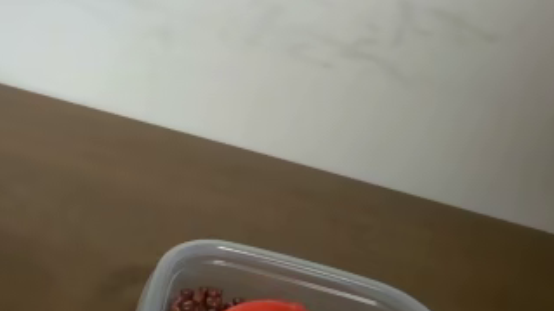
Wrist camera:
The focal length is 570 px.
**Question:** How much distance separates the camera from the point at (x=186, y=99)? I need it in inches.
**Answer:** 24.1in

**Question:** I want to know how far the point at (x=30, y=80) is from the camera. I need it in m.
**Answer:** 0.598m

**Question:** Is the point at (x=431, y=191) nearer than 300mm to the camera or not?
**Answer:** no

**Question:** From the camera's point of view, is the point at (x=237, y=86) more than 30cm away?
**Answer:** yes

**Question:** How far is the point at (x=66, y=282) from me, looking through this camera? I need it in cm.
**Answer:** 35.1cm

